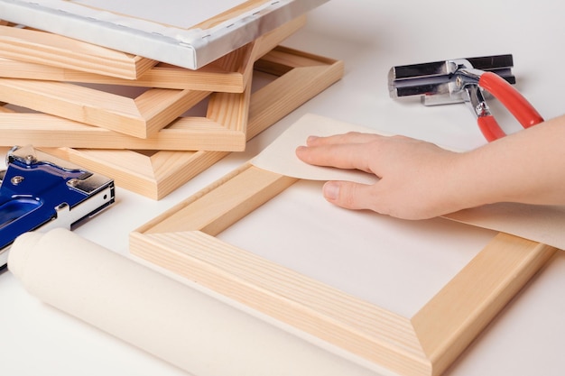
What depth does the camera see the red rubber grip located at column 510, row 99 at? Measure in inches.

~48.9 in

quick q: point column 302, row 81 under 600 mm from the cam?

no

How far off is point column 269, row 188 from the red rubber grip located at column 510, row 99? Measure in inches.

~10.7 in

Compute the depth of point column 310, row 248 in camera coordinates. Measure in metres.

~1.092 m

